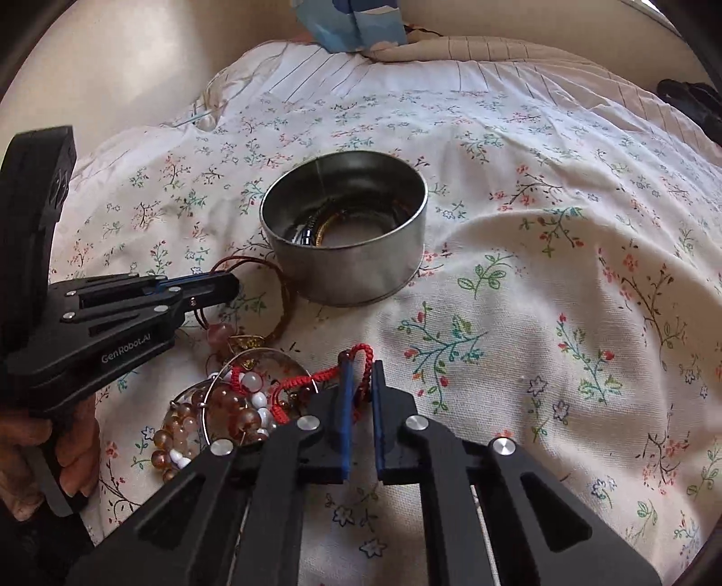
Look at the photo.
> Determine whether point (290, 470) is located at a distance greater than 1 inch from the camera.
Yes
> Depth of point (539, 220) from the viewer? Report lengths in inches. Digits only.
5.5
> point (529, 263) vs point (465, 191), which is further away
point (465, 191)
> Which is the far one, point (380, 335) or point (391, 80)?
point (391, 80)
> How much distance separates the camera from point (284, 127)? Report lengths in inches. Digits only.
14.3
